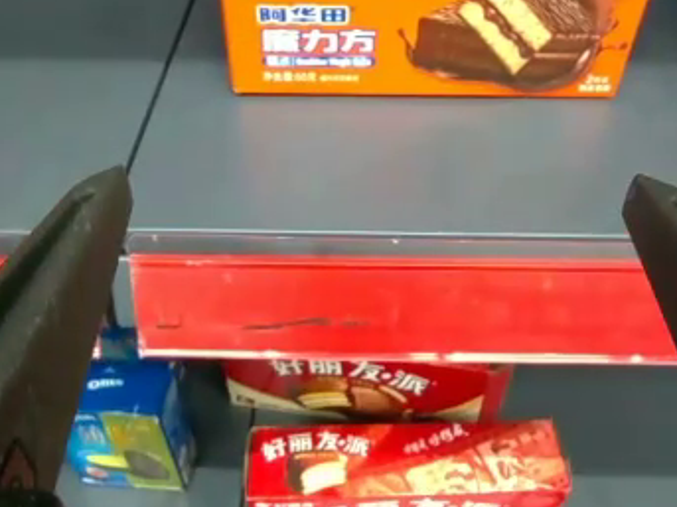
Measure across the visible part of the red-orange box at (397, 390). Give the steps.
Real span ≈ 25.2 cm
Endpoints: (229, 388), (503, 392)
Span in pixels = sqrt((503 - 229)^2 + (392 - 388)^2) = 274 px
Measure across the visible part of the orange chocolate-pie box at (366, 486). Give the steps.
Real span ≈ 23.5 cm
Endpoints: (247, 489), (569, 483)
Span in pixels = sqrt((569 - 247)^2 + (489 - 483)^2) = 322 px
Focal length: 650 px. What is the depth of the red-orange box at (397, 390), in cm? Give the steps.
Distance = focal length * real span / span in pixels = 650 * 25.2 / 274 = 59.8 cm
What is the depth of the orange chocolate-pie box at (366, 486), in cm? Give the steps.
Distance = focal length * real span / span in pixels = 650 * 23.5 / 322 = 47.4 cm
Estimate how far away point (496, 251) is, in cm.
23.1
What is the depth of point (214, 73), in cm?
31.4
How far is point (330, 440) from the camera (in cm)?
48.6
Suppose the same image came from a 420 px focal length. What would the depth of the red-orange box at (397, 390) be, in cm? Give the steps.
Distance = focal length * real span / span in pixels = 420 * 25.2 / 274 = 38.6 cm
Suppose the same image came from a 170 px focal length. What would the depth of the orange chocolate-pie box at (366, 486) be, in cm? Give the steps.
Distance = focal length * real span / span in pixels = 170 * 23.5 / 322 = 12.4 cm
